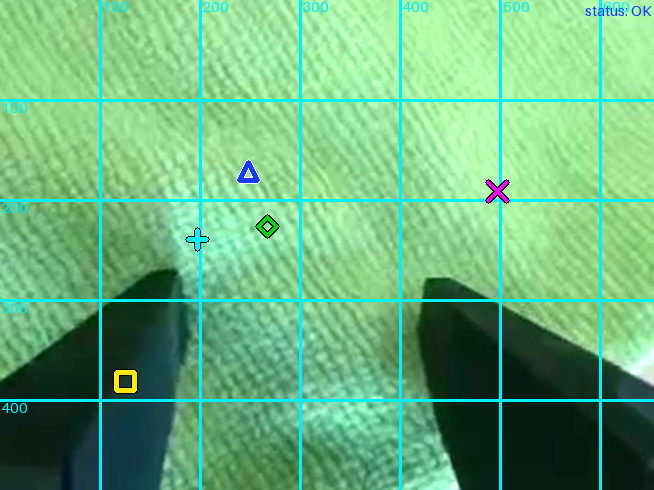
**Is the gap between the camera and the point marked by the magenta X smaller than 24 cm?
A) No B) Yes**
B

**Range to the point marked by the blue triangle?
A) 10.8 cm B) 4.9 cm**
A

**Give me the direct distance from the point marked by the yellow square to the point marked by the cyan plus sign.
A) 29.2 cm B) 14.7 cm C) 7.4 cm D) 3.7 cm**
D

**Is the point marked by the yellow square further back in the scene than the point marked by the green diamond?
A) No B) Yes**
A

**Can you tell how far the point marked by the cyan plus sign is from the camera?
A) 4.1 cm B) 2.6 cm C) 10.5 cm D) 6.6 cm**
C

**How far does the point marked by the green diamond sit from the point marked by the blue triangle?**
0.9 cm

